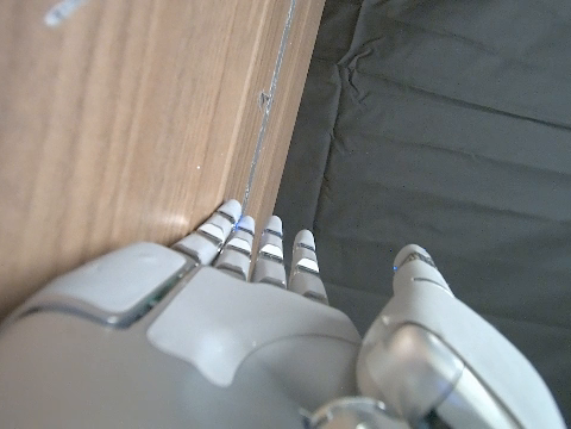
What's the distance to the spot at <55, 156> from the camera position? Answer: About 66 mm.
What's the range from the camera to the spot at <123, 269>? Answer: It's about 68 mm away.
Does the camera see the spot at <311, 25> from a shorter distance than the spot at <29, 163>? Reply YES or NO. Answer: NO.
